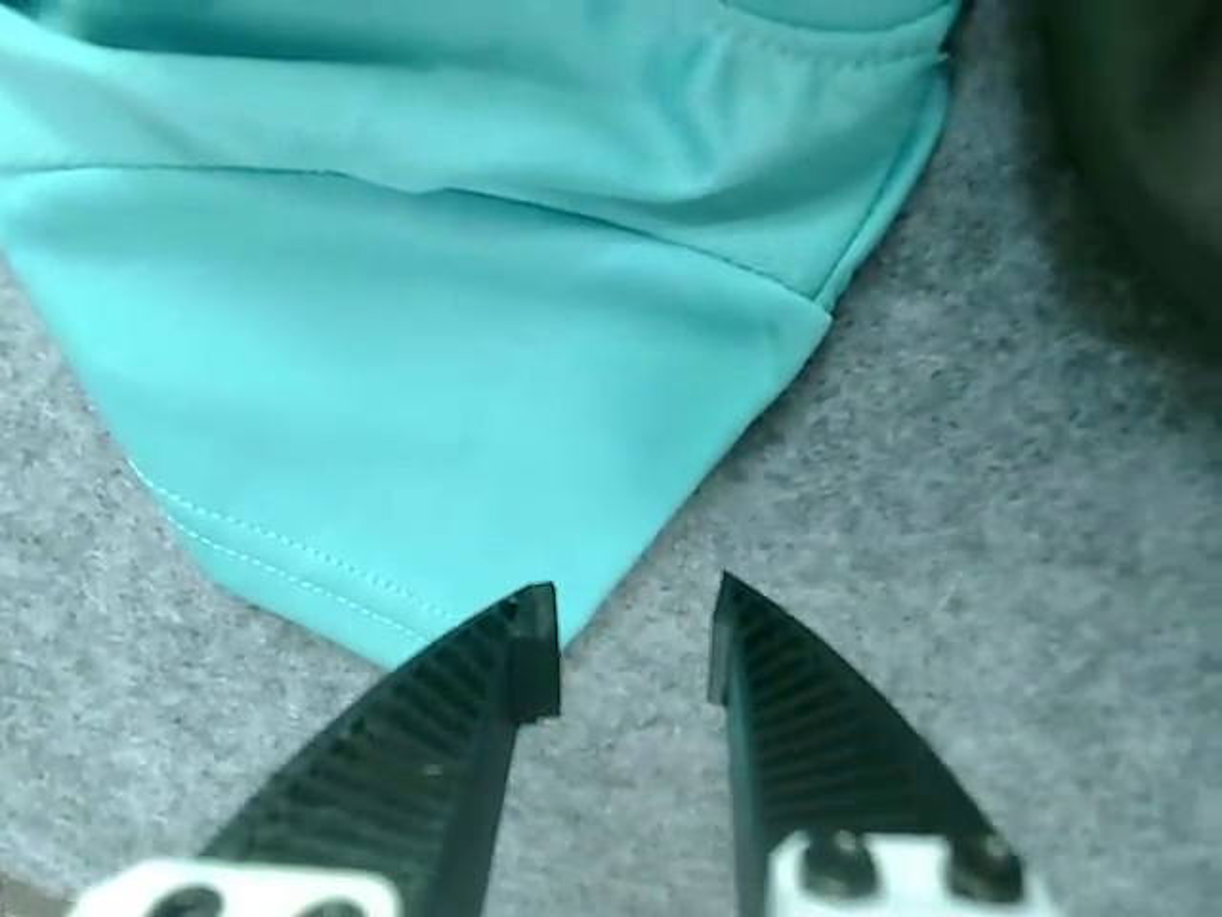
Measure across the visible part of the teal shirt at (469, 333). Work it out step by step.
True size ~ 12.8 cm
Edge pixels: (54, 333), (825, 333)
Size in the image = 825 - 54 = 771 px
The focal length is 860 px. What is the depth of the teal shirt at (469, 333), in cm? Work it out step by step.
Distance = focal length * true size / size in the image = 860 * 12.8 / 771 = 14.3 cm
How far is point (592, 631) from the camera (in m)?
0.168
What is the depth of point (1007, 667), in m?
0.160
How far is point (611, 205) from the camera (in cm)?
13.4
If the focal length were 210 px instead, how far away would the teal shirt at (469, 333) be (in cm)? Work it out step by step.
Distance = focal length * true size / size in the image = 210 * 12.8 / 771 = 3.5 cm
